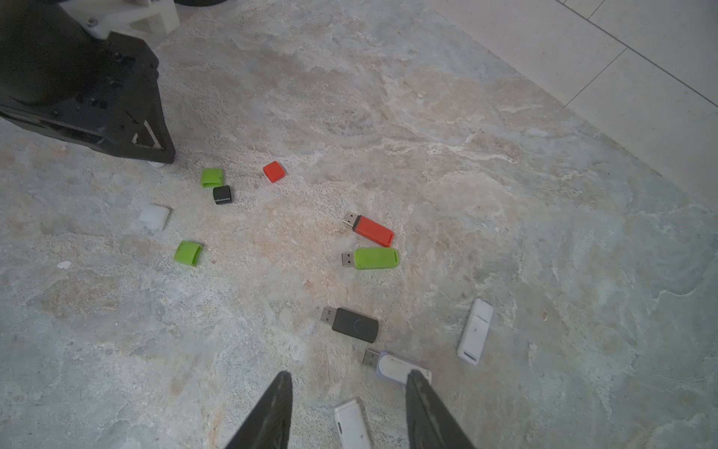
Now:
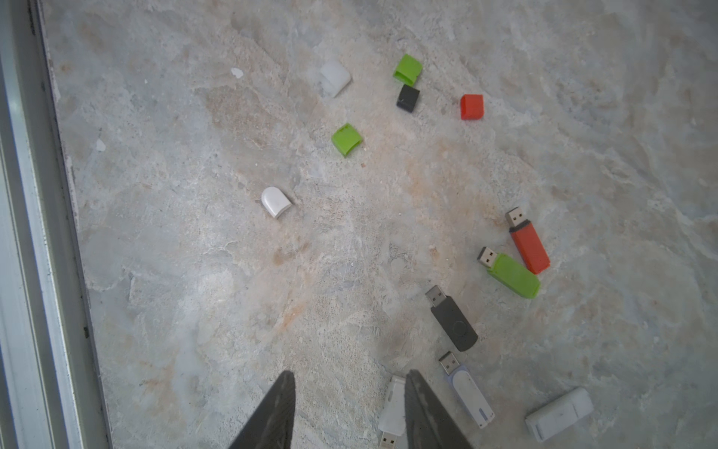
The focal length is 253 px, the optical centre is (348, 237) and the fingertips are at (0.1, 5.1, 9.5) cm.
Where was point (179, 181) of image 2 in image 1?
[41, 391]
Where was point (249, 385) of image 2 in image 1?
out of view
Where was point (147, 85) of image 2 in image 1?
out of view
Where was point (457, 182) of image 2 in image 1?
[295, 224]
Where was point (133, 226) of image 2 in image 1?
out of view
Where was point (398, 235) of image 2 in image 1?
[272, 293]
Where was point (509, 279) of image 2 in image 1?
[373, 263]
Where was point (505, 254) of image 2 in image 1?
[360, 248]
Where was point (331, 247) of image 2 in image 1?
[221, 342]
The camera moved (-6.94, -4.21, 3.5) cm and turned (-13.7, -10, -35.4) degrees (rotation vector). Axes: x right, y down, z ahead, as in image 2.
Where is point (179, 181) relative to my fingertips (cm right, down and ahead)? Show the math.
Match in image 1: (41, 391)
Lens distortion: small
Corrected for the turn = (41, 391) rotated by (13.7, 10, 35.4) degrees = (127, 154)
Shift in x = 127 - 179 = -52 px
Pixels from centre = 127 - 348 = -221 px
Depth = (focal length × move right - pixels from centre × move ahead) / shift = (253 × (-6.94) - (-221) × 3.5) / (-52) = (-1755.82 - (-773.5)) / (-52) = -982.32 / (-52) = 18.9 cm
Right of the camera ≈ -12.6 cm
Down from the camera ≈ -4.0 cm
From the fingertips = (right, down, depth) - fingertips = (-12.6, -4.0, 18.9) - (0.1, 5.1, 9.5) = (-12.7, -9.1, 9.4) cm
If I closed now, would that point be between the fingertips? no
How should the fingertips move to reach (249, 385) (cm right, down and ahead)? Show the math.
Match in image 1: out of view, so can't triangulate
Depth by eye ≈ 18.9 cm
Right of the camera ≈ -7.4 cm
Down from the camera ≈ 10.3 cm
From the fingertips = (right, down, depth) - fingertips = (-7.4, 10.3, 18.9) - (0.1, 5.1, 9.5) = (-7.5, 5.2, 9.4) cm
If I closed now, would that point be between the fingertips? no
